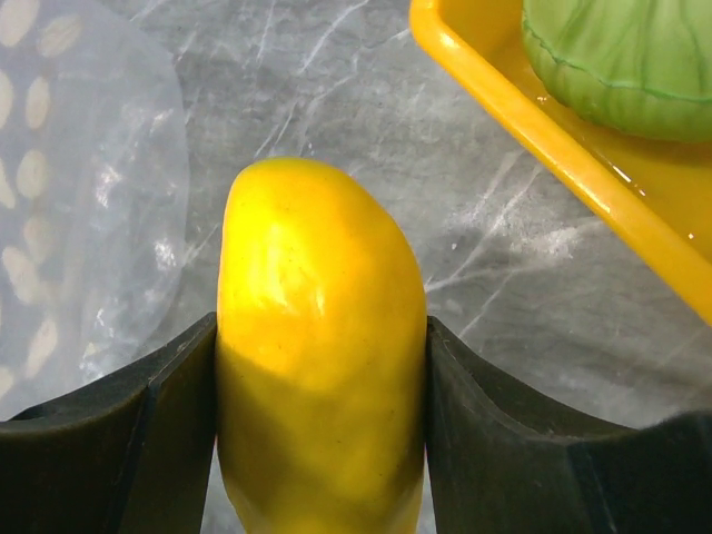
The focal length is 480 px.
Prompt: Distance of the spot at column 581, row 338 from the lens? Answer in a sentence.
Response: From the viewpoint of this photo, the spot at column 581, row 338 is 8.4 in away.

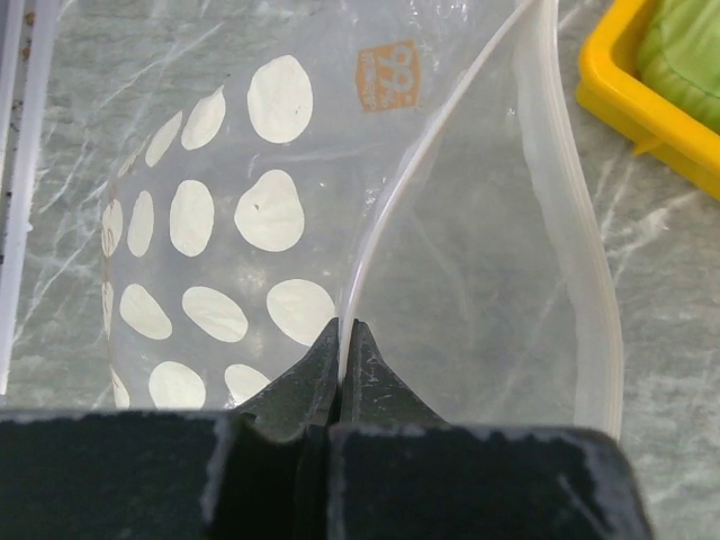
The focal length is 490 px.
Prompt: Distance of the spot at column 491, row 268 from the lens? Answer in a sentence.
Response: From the viewpoint of this photo, the spot at column 491, row 268 is 11.7 in away.

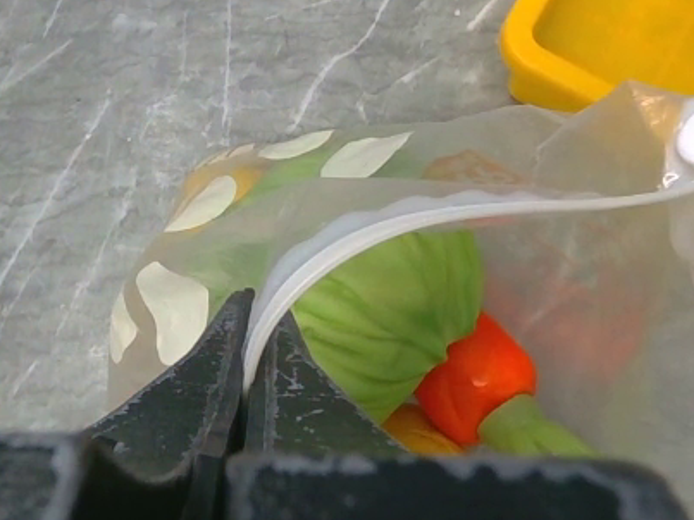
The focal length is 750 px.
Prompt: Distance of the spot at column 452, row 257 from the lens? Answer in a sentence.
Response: From the viewpoint of this photo, the spot at column 452, row 257 is 8.5 in away.

